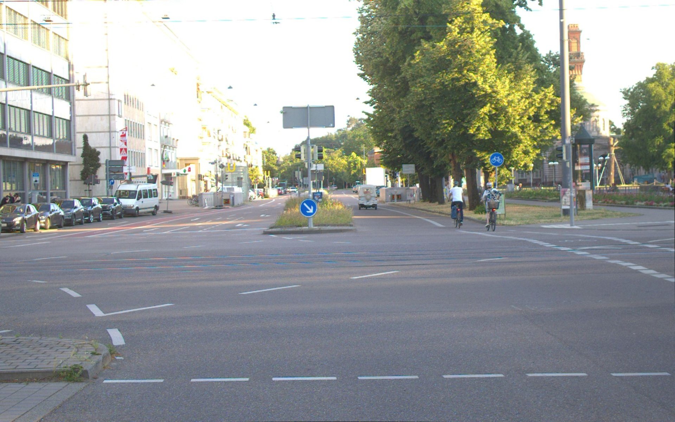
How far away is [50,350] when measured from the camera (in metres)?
11.2

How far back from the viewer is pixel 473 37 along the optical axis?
59.6m

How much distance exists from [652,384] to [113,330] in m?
6.40

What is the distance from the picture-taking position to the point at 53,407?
882cm

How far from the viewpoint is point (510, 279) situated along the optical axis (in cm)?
1922

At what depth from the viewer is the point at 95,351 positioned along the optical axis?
435 inches

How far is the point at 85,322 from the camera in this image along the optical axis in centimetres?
1443

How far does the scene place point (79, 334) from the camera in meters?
13.3

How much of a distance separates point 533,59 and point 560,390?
172 ft

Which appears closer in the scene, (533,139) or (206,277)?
(206,277)

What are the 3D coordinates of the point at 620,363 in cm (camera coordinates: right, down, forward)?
(258, 141, 1089)

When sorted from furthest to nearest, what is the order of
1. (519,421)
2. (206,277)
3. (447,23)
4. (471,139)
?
1. (447,23)
2. (471,139)
3. (206,277)
4. (519,421)

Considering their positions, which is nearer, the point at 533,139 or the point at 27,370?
the point at 27,370

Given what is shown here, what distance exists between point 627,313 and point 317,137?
3181cm

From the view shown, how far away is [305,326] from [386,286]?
4.78 metres

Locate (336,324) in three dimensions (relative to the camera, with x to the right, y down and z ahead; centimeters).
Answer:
(1, 135, 1389)

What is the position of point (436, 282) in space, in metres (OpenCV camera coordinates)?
(1.60, 1.19, 19.04)

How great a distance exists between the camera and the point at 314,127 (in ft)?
152

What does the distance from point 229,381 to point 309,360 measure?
51.2 inches

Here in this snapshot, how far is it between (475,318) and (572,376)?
14.6ft

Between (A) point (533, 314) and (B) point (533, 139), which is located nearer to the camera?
(A) point (533, 314)

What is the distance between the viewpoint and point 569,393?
30.6 feet

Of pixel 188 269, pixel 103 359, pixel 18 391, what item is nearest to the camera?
pixel 18 391
